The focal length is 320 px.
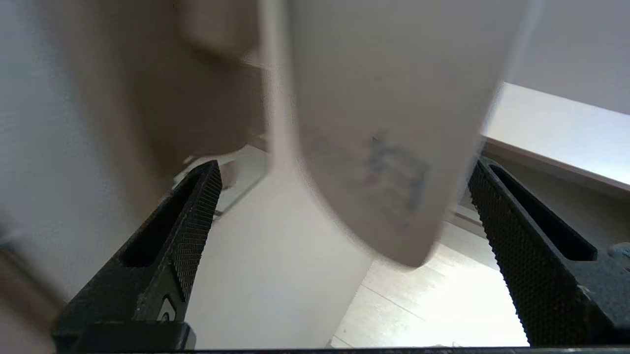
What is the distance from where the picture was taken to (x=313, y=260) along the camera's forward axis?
1.575ft

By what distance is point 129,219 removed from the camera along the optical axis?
153 millimetres

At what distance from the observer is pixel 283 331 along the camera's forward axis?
0.500 meters

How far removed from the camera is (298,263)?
43.4 cm

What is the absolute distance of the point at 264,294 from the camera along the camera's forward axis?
14.85 inches

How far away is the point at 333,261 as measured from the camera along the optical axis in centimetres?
57.5

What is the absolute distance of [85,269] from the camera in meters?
0.148

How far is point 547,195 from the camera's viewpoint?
47.16 inches

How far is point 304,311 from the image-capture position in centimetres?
55.4
